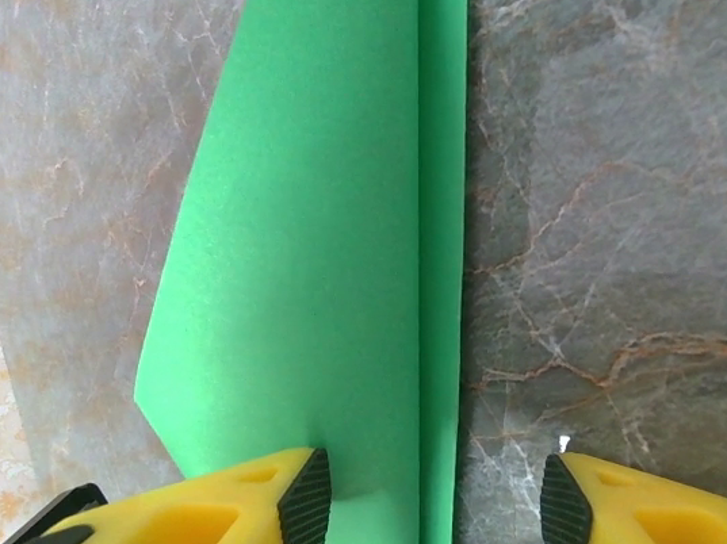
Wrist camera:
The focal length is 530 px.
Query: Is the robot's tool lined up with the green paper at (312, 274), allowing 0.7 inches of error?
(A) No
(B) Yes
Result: (A) No
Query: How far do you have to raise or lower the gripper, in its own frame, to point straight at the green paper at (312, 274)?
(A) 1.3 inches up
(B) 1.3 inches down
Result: (A) 1.3 inches up
